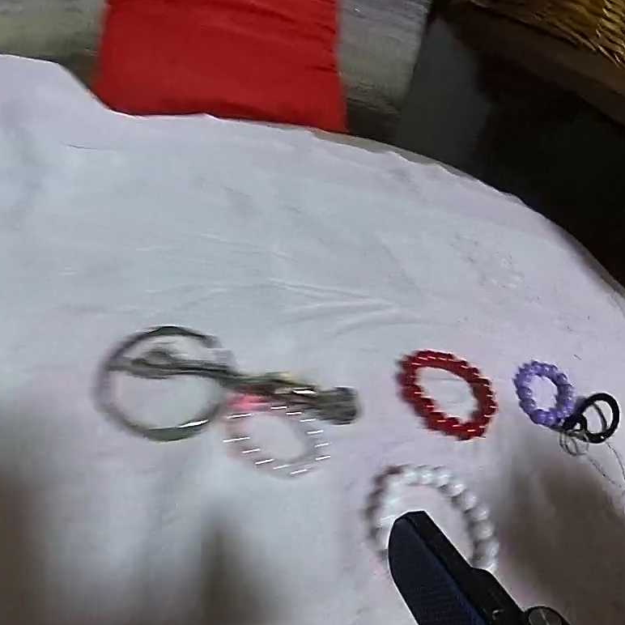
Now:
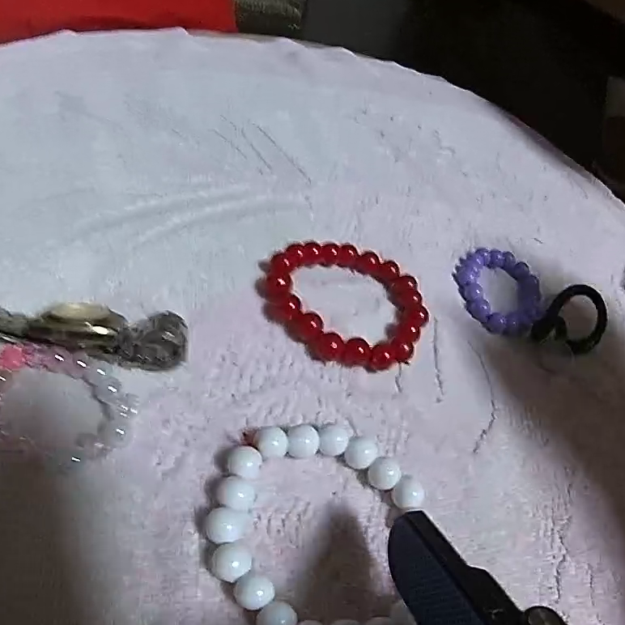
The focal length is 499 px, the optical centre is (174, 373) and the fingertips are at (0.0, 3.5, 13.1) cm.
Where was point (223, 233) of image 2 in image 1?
[371, 335]
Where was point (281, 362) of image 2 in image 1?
[409, 427]
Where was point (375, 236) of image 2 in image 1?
[466, 347]
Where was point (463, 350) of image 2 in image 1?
[517, 433]
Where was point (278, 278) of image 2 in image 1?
[408, 373]
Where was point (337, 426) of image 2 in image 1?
[444, 468]
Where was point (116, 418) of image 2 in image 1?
[316, 450]
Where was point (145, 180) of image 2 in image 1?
[313, 284]
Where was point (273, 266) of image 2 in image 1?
[405, 365]
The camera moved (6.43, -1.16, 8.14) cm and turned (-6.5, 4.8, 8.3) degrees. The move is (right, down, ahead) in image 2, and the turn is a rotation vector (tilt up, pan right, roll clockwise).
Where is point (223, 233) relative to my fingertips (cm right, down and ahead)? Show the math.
In image 1: (371, 335)
Lens distortion: too large to triangulate
Depth ≈ 19.6 cm
Right of the camera ≈ 2.0 cm
Down from the camera ≈ -5.7 cm
From the fingertips = (right, down, depth) − fingertips = (2.0, -5.7, 19.6) − (0.0, 3.5, 13.1) = (2.0, -9.2, 6.5) cm
Would closing now pinch that exact spot? no
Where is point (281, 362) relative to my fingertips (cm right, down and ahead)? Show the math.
In image 1: (409, 427)
Lens distortion: too large to triangulate
Depth ≈ 15.8 cm
Right of the camera = (x − centre x) × depth / focal length = (281 − 174) × 15.8 / 499 = 3.4 cm
Down from the camera = (y − centre y) × depth / focal length = (362 − 373) × 15.8 / 499 = -0.3 cm
From the fingertips = (right, down, depth) − fingertips = (3.4, -0.3, 15.8) − (0.0, 3.5, 13.1) = (3.4, -3.8, 2.7) cm
Would closing now pinch that exact spot? no
